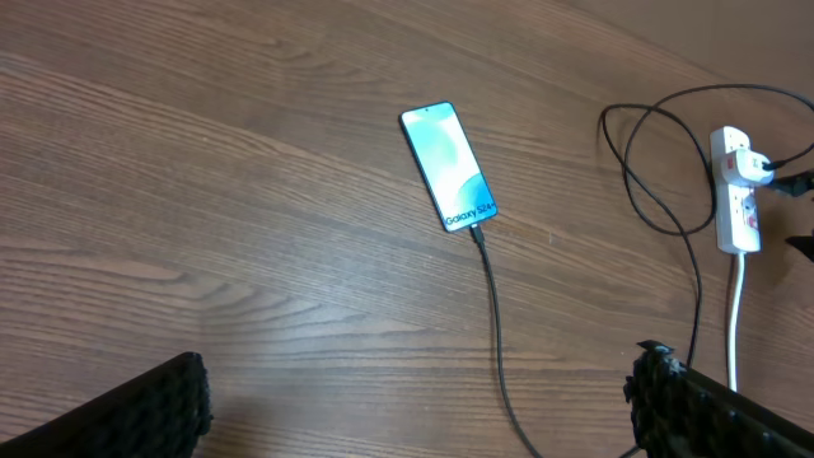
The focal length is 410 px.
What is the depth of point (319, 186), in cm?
45.5
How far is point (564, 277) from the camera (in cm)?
52.7
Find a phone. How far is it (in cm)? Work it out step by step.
Location: (430, 125)
Edge pixels: (424, 106), (473, 223)
Size in pixels = sqrt((473 - 424)**2 + (223 - 106)**2) = 127 px
Real size ~ 15.5 cm
Depth = focal length * real size / size in pixels = 410 * 15.5 / 127 = 50.0 cm
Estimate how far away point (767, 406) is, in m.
0.588
